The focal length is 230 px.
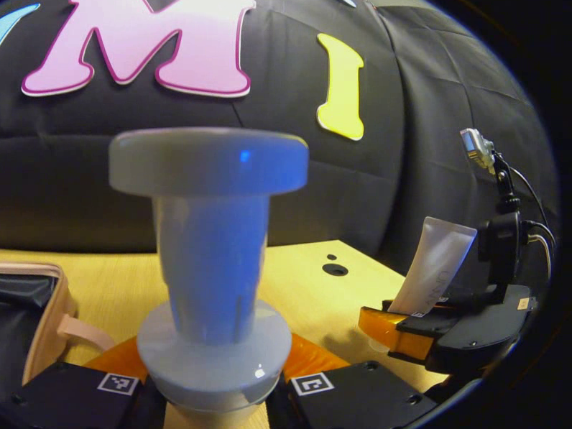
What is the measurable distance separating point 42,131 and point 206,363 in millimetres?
376

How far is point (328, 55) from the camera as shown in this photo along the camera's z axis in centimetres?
39.9

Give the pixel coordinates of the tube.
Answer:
[437, 264]

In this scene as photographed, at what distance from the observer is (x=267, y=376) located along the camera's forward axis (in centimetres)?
6.4

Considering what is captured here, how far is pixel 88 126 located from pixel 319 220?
52.1 cm

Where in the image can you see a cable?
(537, 200)

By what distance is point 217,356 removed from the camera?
6.4cm

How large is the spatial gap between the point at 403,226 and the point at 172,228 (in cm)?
80.3

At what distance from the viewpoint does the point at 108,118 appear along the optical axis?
22.5 centimetres

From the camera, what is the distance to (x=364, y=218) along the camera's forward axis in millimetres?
671

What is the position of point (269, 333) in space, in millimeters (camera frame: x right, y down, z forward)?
(-4, 54, 83)

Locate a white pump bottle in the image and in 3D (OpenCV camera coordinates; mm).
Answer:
(211, 271), at (-18, 16, 54)

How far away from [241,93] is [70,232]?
405mm

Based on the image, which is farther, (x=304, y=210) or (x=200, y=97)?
(x=304, y=210)

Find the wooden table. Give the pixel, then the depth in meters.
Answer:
(117, 292), 0.257 meters

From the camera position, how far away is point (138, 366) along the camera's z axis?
6.5 centimetres

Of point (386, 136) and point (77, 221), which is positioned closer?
point (77, 221)

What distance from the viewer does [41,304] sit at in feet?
0.430

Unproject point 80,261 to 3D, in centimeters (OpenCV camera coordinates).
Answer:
(-36.2, 10.0, 28.8)

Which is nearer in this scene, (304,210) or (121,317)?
(121,317)

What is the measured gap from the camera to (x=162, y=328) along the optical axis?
2.88 inches
